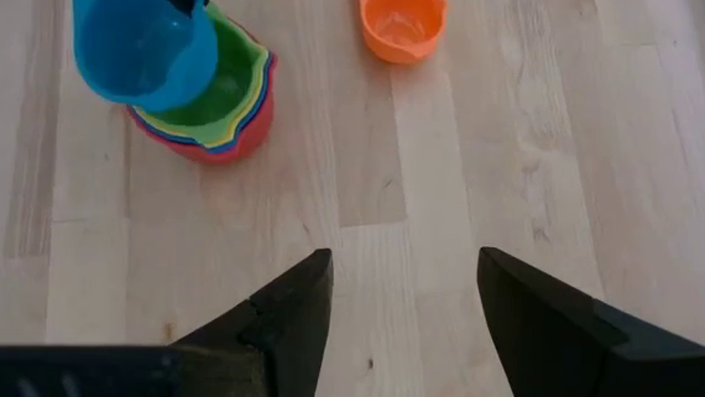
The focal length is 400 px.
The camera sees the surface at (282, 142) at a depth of 290mm.
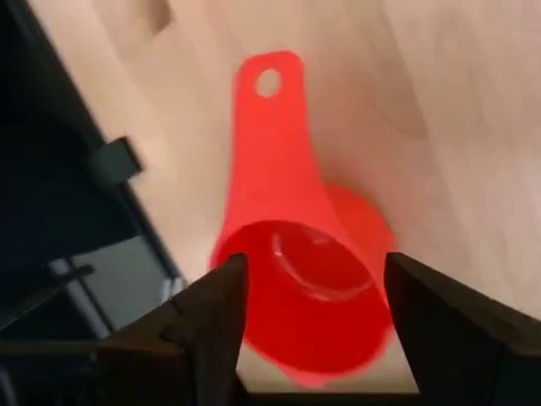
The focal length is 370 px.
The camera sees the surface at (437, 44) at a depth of 146mm.
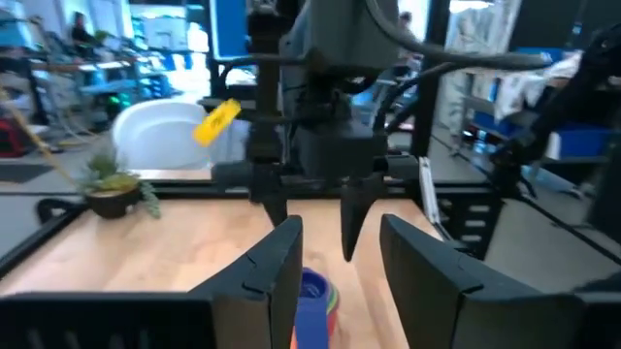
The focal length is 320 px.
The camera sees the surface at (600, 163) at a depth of 2931mm.
